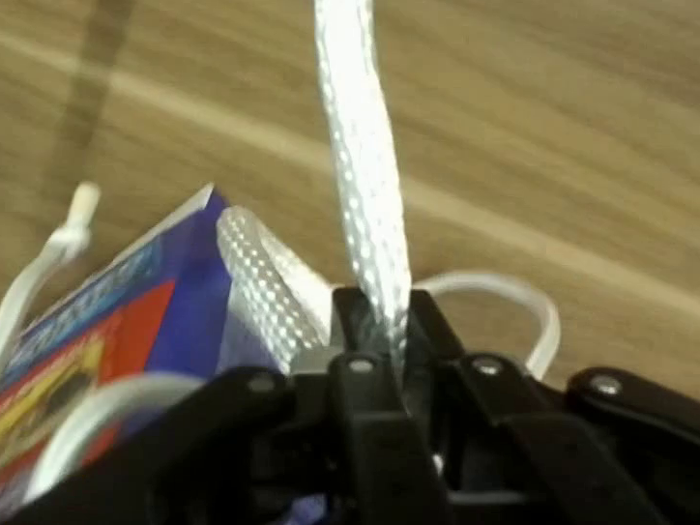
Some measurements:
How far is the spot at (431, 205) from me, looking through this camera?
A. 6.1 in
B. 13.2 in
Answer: B
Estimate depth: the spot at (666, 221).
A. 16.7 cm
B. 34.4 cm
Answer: B
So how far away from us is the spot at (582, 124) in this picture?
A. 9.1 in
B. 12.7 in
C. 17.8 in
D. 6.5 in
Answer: B
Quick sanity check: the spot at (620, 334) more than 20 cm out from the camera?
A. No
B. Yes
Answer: B
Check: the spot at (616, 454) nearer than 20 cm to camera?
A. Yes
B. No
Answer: A
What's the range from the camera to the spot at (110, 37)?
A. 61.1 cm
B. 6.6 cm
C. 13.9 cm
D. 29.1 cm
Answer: D
